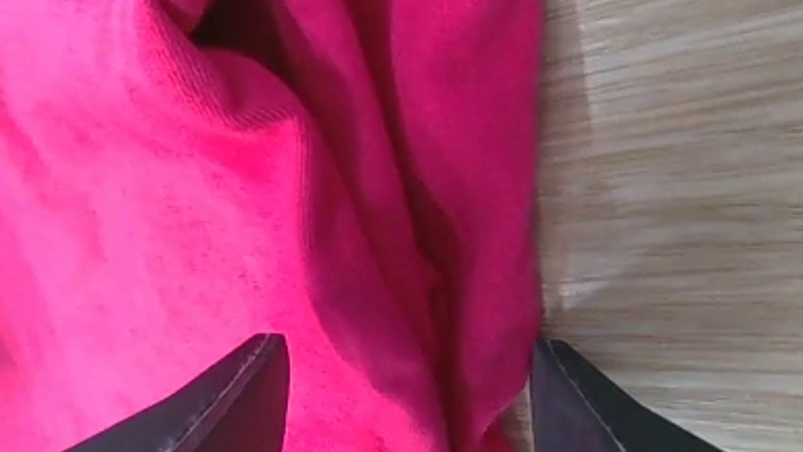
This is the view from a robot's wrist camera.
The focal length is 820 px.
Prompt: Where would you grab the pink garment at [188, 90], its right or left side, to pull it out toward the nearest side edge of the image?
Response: left

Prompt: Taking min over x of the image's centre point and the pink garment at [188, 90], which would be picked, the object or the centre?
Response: the object

